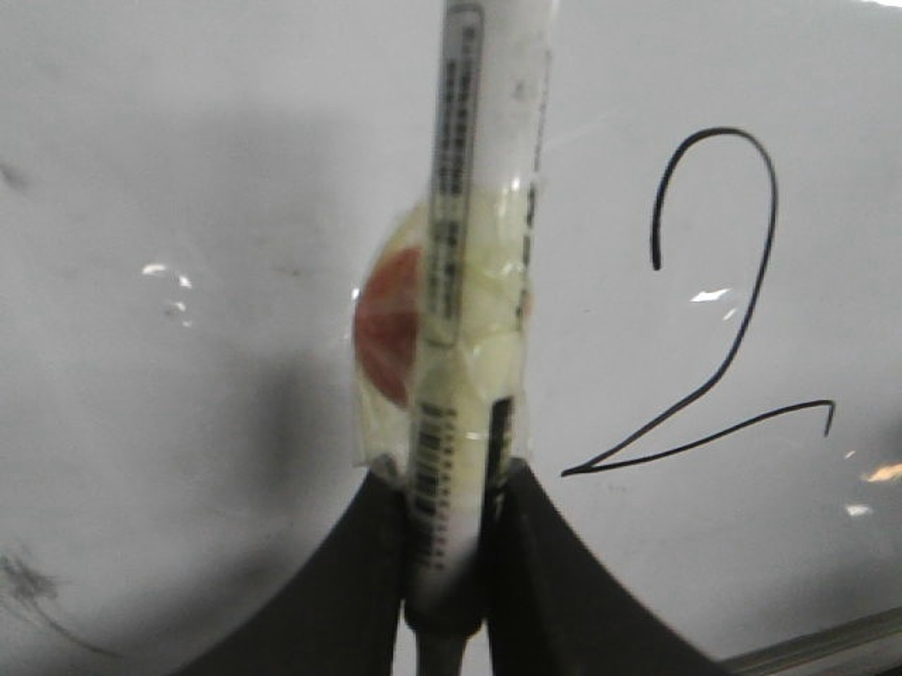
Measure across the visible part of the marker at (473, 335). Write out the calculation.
True span ≈ 1.3 cm
Edge pixels: (418, 331), (523, 340)
Apparent span = √((523 − 418)² + (340 − 331)²) = 105 px
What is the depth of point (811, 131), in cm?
20.3
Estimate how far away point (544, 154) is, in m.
0.163
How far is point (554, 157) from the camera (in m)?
0.165
